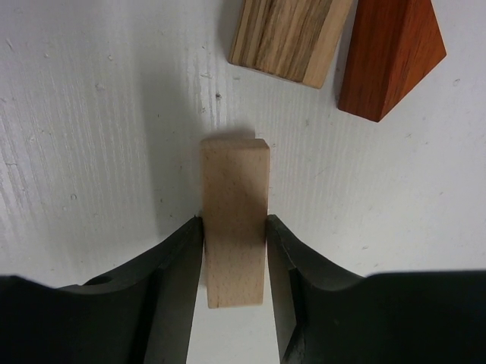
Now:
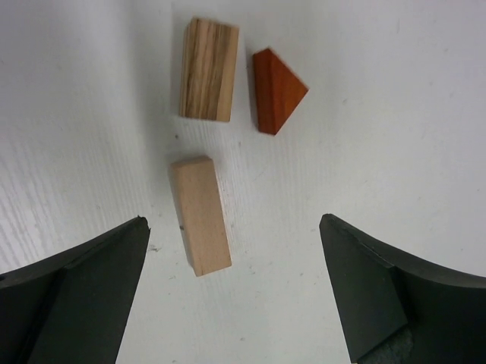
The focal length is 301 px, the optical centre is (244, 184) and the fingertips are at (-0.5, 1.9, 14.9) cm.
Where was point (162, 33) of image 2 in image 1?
out of view
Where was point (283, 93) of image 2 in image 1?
[411, 54]
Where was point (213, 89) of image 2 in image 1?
[311, 23]
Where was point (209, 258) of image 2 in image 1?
[232, 290]
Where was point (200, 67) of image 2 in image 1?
out of view
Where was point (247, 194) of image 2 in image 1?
[300, 197]
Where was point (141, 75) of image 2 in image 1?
out of view
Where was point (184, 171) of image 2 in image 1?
[220, 157]
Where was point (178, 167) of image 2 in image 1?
[210, 148]
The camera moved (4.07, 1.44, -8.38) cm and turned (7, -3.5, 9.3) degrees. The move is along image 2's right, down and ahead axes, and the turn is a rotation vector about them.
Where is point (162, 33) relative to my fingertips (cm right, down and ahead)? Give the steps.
In image 1: out of view, so can't triangulate
Estimated depth: about 19.8 cm
Right of the camera: about -5.4 cm
Down from the camera: about -10.1 cm
Offset = (right, down, depth) - fingertips = (-5.4, -10.1, 19.8) - (-0.5, 1.9, 14.9) = (-4.9, -12.0, 4.9) cm
Is that point where the fingertips would close? no
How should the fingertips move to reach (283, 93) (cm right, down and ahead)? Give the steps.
In image 1: (411, 54)
Lens distortion: small
With the camera's turn undone = (411, 54) rotated by (-7, 3.5, -9.3) degrees = (406, 66)
Shift in x = 406 - 283 = 123 px
Pixels from centre = 406 - 244 = 162 px
Depth = (focal length * move right - pixels from centre * move ahead) / shift = (301 * 4.07 - 162 * (-8.38)) / 123 = (1225.07 - (-1357.56)) / 123 = 2582.63 / 123 = 21.0 cm
Right of the camera = (x - centre x) * depth / focal length = (283 - 244) * 21.0 / 301 = 2.7 cm
Down from the camera = (y - centre y) * depth / focal length = (93 - 184) * 21.0 / 301 = -6.3 cm
Offset = (right, down, depth) - fingertips = (2.7, -6.3, 21.0) - (-0.5, 1.9, 14.9) = (3.2, -8.2, 6.1) cm
Is that point where the fingertips would close? no
